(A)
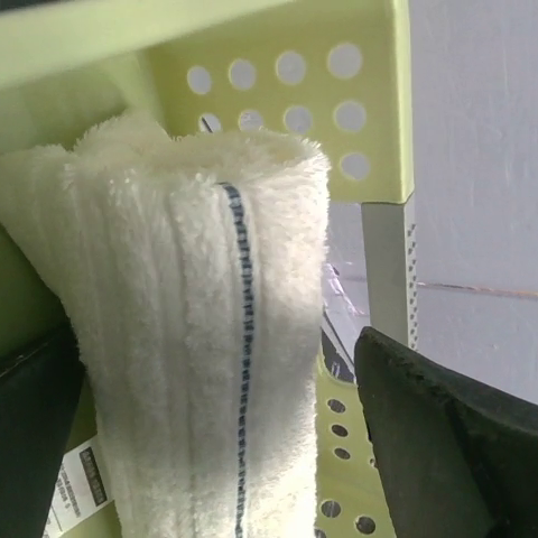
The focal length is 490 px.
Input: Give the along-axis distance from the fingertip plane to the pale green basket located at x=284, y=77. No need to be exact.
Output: roughly 0.04 m
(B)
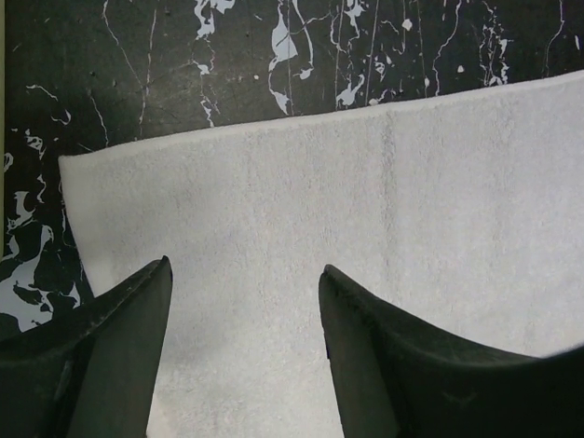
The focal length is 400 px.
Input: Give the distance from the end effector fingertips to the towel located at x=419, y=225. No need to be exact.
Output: roughly 0.17 m
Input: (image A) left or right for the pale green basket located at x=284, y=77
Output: right
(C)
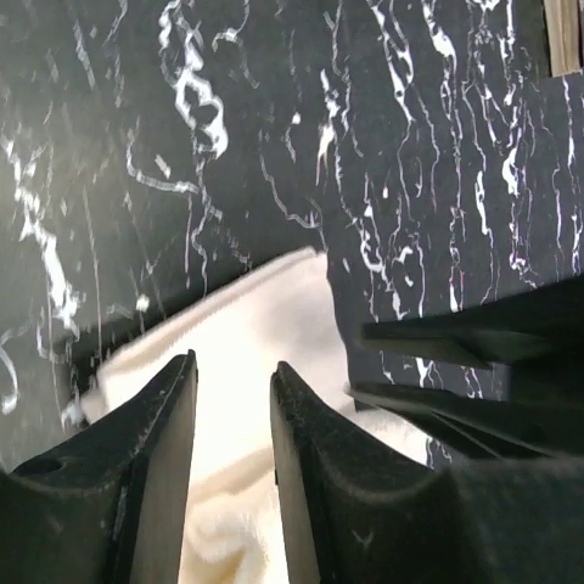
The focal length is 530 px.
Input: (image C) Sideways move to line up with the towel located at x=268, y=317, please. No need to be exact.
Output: right: 0.02 m
